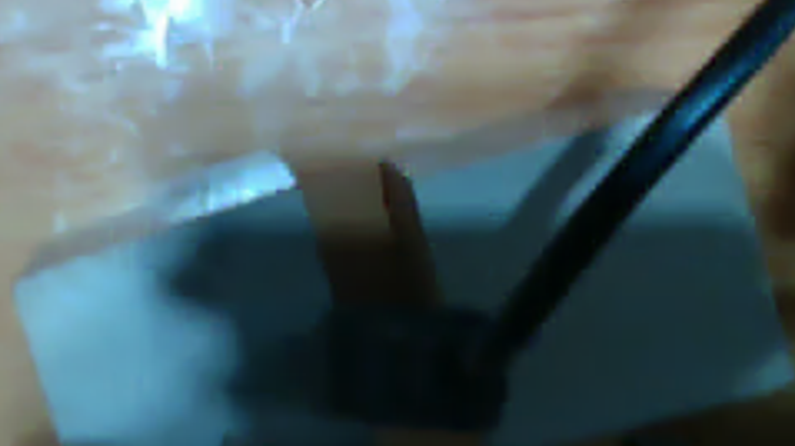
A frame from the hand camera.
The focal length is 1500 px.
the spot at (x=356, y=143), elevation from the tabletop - 0.0 inches
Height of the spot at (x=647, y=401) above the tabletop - 1.9 inches
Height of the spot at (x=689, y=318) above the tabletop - 1.9 inches
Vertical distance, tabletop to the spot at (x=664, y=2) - 0.0 inches
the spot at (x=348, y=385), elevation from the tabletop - 2.3 inches
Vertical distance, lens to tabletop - 11.3 inches
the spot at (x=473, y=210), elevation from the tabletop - 1.9 inches
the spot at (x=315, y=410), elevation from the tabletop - 2.0 inches
